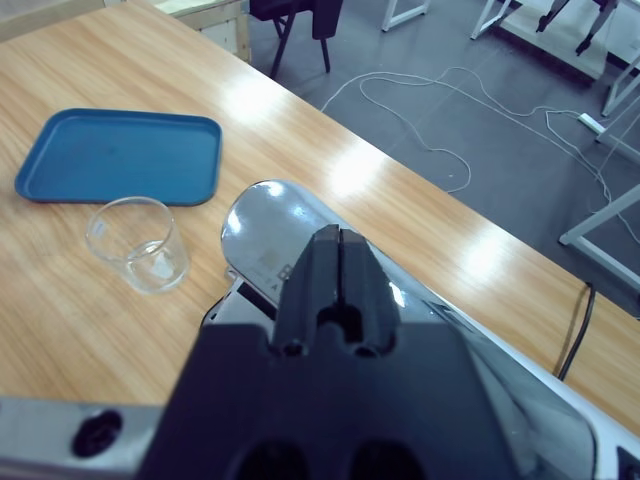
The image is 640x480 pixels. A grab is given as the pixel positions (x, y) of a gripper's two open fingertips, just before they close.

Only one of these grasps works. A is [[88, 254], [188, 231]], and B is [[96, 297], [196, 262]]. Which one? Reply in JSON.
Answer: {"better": "A", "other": "slips"}

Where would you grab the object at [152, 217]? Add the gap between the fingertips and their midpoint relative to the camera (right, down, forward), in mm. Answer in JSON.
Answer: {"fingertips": [[88, 261], [180, 217]], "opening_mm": 90, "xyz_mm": [-190, -16, 294]}

